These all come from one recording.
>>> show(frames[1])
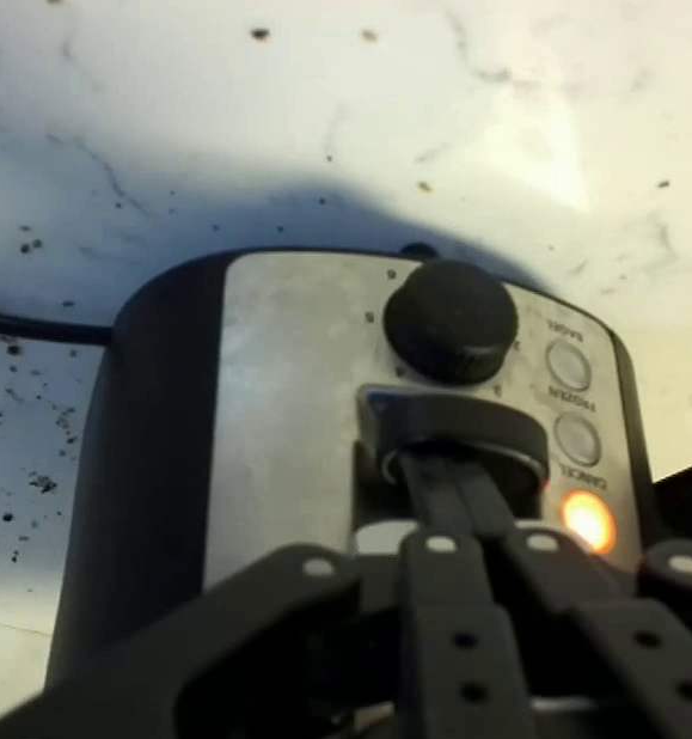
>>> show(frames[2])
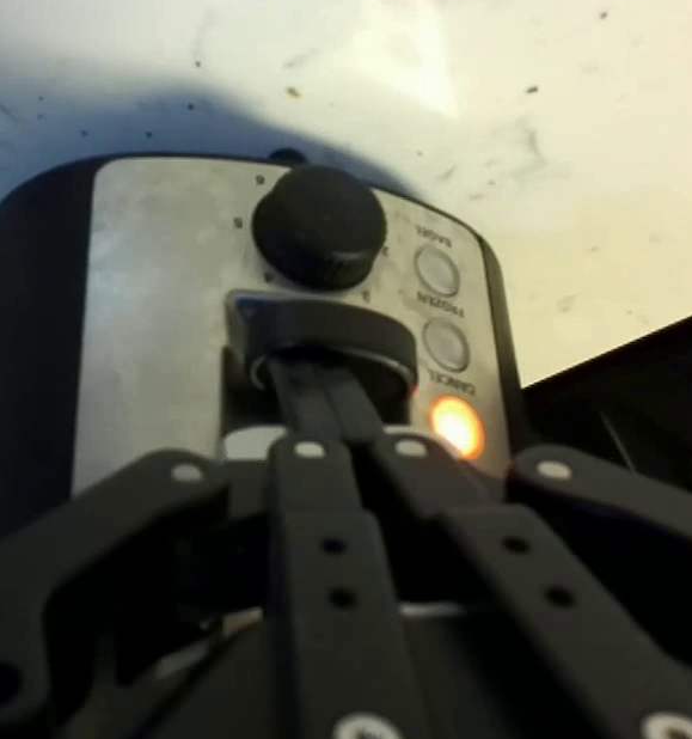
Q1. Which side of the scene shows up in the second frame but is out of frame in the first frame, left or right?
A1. Right.

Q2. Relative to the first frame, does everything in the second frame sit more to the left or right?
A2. Left.

